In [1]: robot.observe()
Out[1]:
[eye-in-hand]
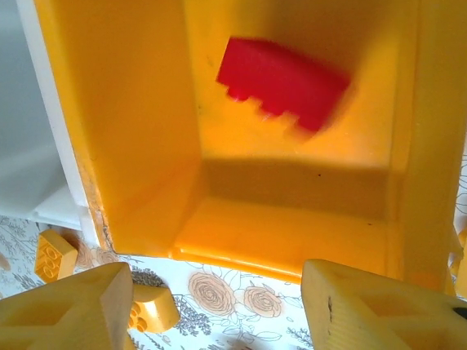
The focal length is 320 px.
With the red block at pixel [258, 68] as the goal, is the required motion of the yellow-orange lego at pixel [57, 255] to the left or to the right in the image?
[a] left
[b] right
b
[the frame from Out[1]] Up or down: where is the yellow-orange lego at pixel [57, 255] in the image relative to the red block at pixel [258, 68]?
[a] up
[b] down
b
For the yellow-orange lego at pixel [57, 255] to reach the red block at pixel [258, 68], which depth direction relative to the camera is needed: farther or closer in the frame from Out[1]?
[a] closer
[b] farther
a
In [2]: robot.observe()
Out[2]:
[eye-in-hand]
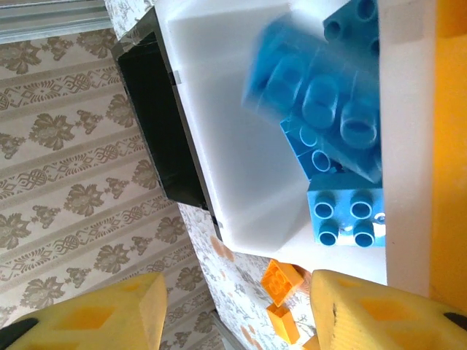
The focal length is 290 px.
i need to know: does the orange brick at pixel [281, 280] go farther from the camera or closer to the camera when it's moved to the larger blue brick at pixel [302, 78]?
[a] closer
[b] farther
a
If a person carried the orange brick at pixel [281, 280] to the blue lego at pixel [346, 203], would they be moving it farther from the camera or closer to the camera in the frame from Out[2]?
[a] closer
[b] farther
a
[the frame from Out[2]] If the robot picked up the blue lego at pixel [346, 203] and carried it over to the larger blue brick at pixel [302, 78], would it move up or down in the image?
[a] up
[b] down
a
